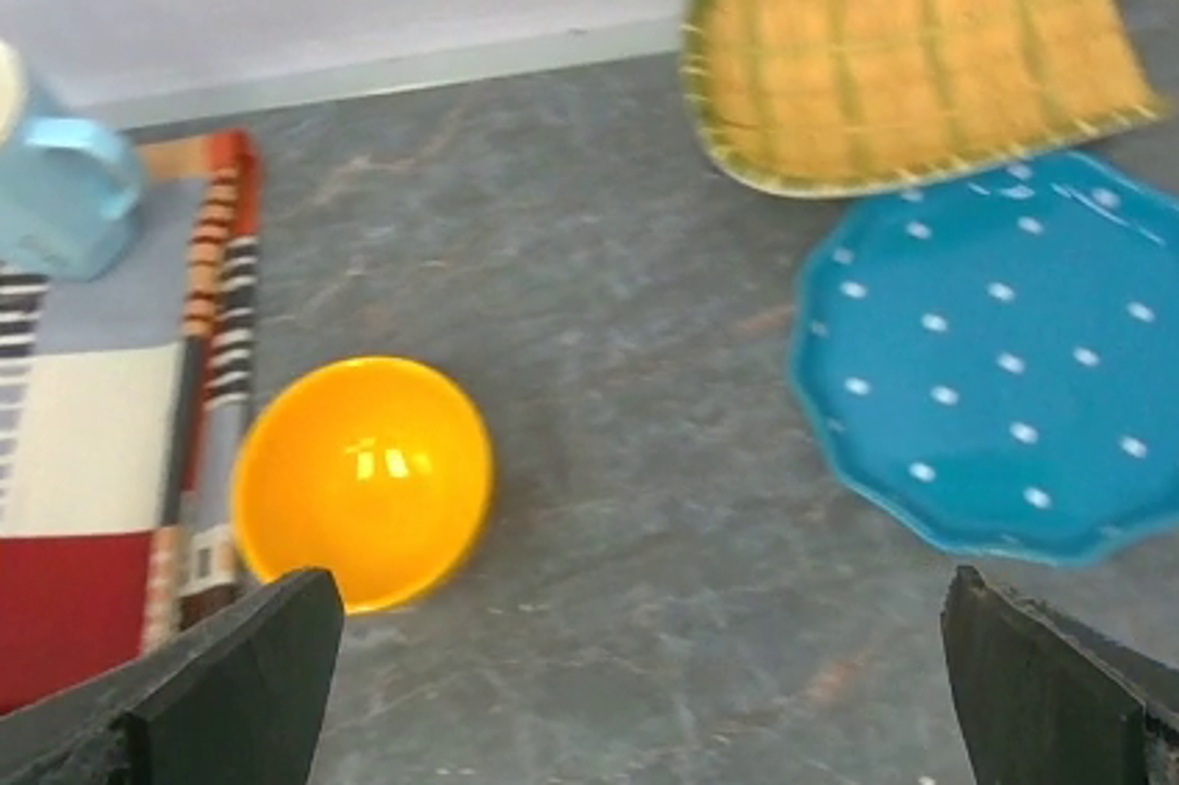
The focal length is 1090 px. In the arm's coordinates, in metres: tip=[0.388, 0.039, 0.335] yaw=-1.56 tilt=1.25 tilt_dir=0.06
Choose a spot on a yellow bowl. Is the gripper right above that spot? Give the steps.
Yellow bowl: pixel (364, 464)
Going straight down, the gripper lands at: (757, 780)
Offset right in the image ~ -0.168 m
Offset up in the image ~ 0.136 m
Image right, in the arm's axes = (cos(yaw), sin(yaw)) = (cos(-1.56), sin(-1.56)) = (0.011, -1.000)
Image up, in the arm's axes = (-sin(yaw), cos(yaw)) = (1.000, 0.011)
Move = offset right * image right + offset up * image up = -0.168 * (0.011, -1.000) + 0.136 * (1.000, 0.011) = (0.134, 0.169) m
Target = tip + move = (0.388, 0.039) + (0.134, 0.169) = (0.522, 0.208) m
Distance to move = sqrt(0.134**2 + 0.169**2) = 0.216 m
Lined up (within 0.02 m)? 0.216 >= 0.02, so no
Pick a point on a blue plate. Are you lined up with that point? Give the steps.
Blue plate: pixel (1030, 375)
Going straight down, the gripper lands at: (757, 780)
Offset right in the image ~ 0.128 m
Offset up in the image ~ 0.168 m
Image right, in the arm's axes = (cos(yaw), sin(yaw)) = (cos(-1.56), sin(-1.56)) = (0.011, -1.000)
Image up, in the arm's axes = (-sin(yaw), cos(yaw)) = (1.000, 0.011)
Move = offset right * image right + offset up * image up = 0.128 * (0.011, -1.000) + 0.168 * (1.000, 0.011) = (0.169, -0.126) m
Target = tip + move = (0.388, 0.039) + (0.169, -0.126) = (0.557, -0.087) m
Distance to move = sqrt(0.169**2 + (-0.126)**2) = 0.211 m
Lined up (within 0.02 m)? 0.211 >= 0.02, so no
